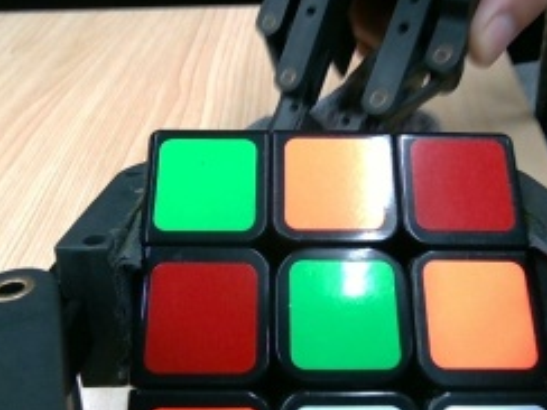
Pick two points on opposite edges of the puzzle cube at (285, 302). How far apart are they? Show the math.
Actual size ≈ 6.3 cm
Edges: (142, 302), (539, 302)
Size in pixels = 539 − 142 = 397 px
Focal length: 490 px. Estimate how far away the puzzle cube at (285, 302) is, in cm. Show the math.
Depth = focal length × actual size / size in pixels = 490 × 6.3 / 397 = 7.8 cm
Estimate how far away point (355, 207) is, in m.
0.082
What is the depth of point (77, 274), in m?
0.074
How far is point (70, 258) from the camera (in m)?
0.074
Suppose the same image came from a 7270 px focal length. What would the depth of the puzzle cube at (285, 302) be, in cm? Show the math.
Depth = focal length × actual size / size in pixels = 7270 × 6.3 / 397 = 115.4 cm
